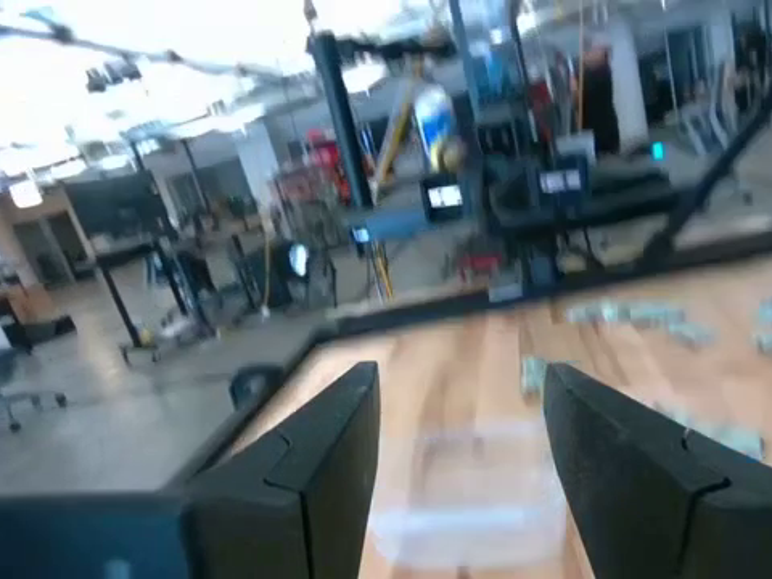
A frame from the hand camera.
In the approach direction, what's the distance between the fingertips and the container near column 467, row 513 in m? roughly 0.147 metres
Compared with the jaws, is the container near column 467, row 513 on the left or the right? right
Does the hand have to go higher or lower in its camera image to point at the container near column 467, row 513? down
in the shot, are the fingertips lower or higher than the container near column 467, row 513 higher
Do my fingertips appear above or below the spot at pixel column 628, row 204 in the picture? below
